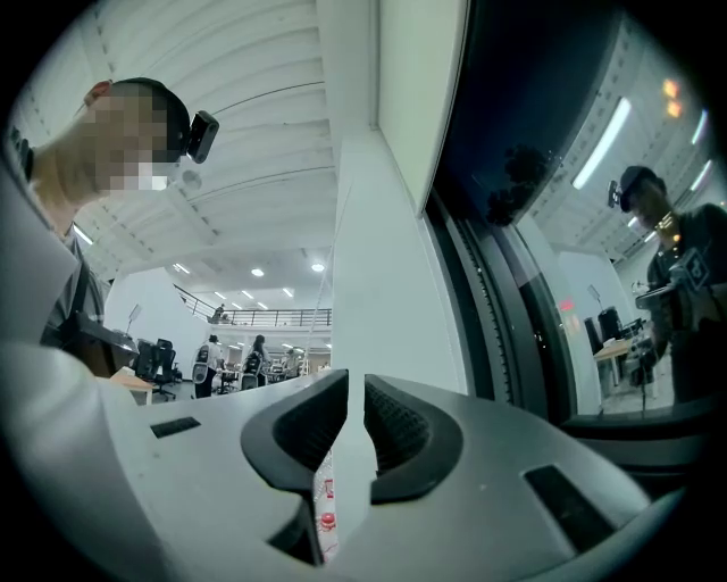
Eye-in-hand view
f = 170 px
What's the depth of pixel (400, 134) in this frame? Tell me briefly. Roughly 17.3 inches from the viewpoint.
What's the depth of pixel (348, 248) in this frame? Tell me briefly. Roughly 16.0 inches from the viewpoint.
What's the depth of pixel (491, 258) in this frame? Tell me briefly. Roughly 11.7 inches from the viewpoint.
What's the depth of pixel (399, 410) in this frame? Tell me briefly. Roughly 2.7 inches from the viewpoint.
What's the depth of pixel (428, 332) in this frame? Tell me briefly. Roughly 12.3 inches from the viewpoint.
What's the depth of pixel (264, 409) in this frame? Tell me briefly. Roughly 2.1 inches from the viewpoint.
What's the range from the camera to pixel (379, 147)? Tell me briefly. 26.8 inches, roughly.
